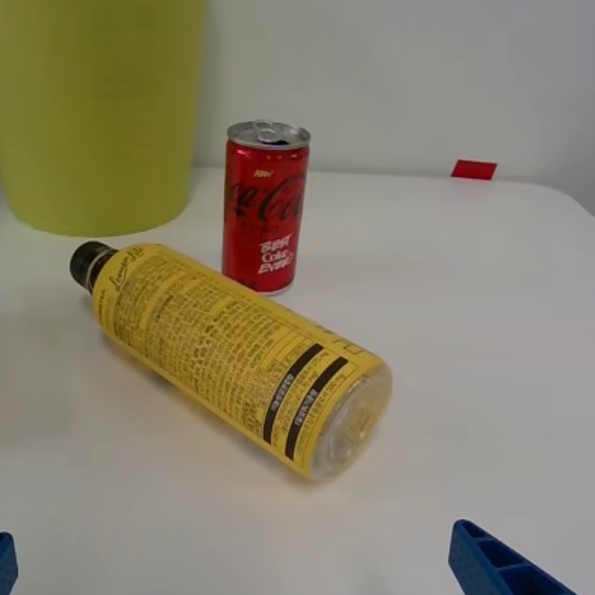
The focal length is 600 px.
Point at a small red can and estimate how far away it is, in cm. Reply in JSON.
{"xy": [265, 208], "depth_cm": 37.0}
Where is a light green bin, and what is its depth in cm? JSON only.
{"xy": [85, 53], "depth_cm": 38.6}
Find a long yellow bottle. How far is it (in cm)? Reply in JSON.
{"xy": [229, 358], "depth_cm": 27.1}
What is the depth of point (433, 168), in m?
0.628
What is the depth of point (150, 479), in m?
0.279
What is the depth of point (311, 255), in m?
0.468
